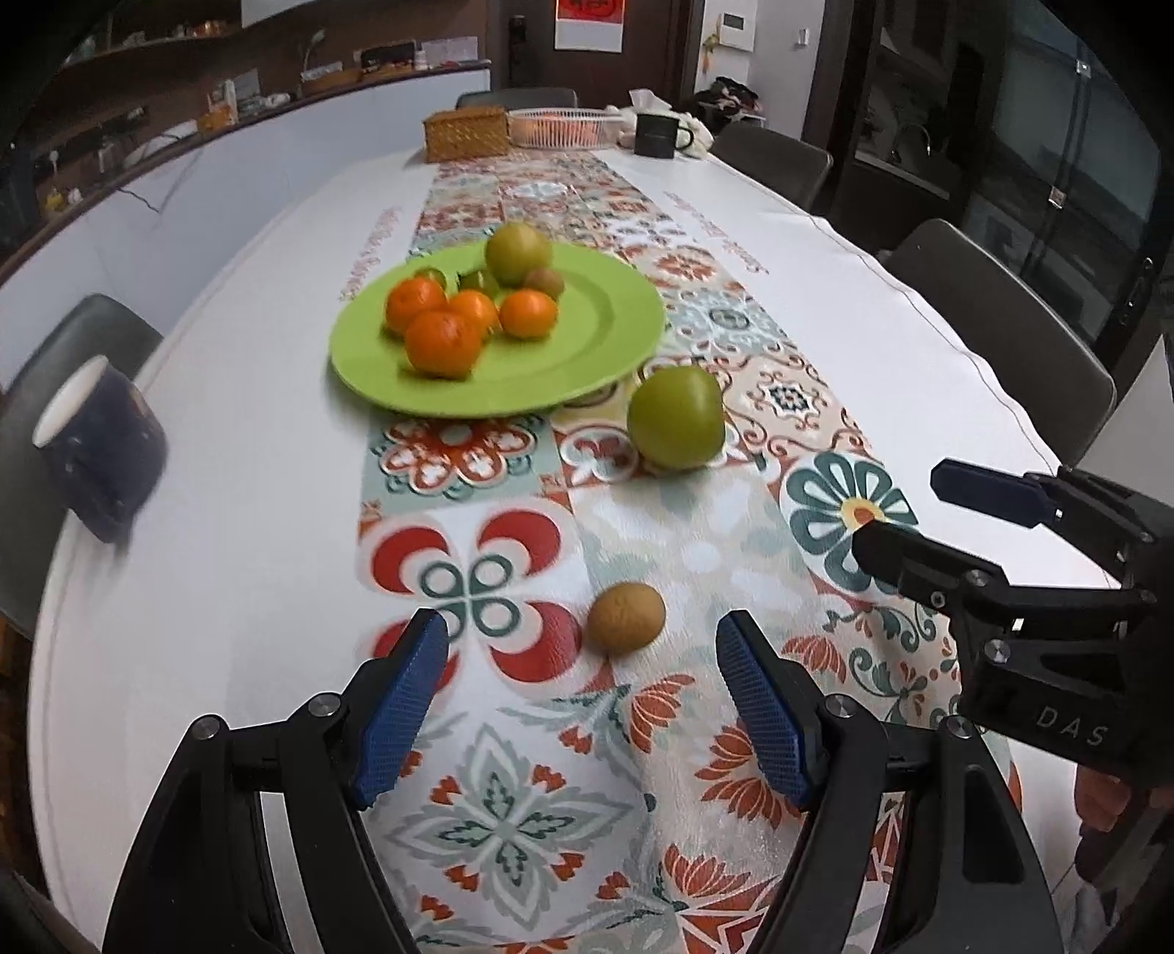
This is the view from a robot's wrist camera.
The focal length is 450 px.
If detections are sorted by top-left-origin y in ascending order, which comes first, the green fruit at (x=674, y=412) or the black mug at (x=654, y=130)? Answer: the black mug
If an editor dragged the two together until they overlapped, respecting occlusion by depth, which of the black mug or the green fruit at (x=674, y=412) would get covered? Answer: the black mug
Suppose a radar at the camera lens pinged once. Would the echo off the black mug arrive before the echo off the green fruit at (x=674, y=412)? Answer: no
